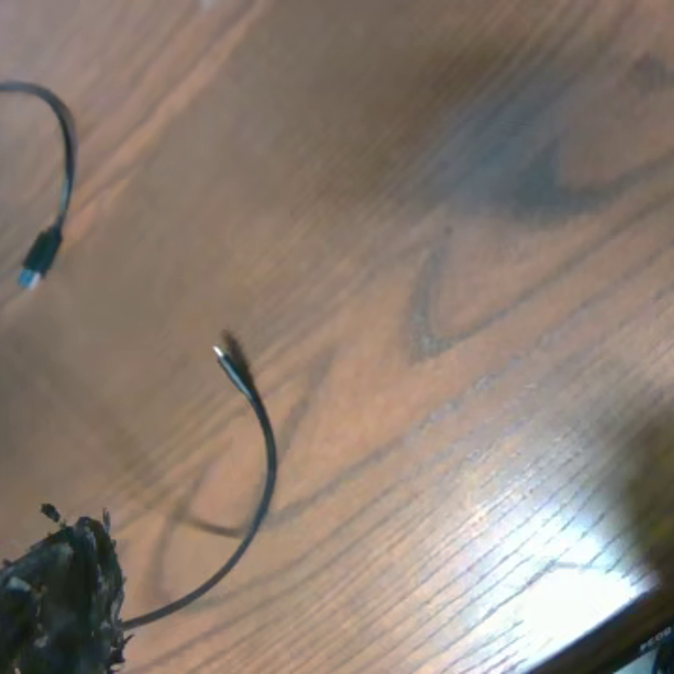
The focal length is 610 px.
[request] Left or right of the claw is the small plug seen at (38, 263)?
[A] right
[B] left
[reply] [B]
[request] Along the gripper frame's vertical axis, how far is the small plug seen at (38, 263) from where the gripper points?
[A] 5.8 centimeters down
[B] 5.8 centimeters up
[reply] [A]
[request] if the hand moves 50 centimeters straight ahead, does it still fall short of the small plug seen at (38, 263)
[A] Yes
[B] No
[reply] [B]
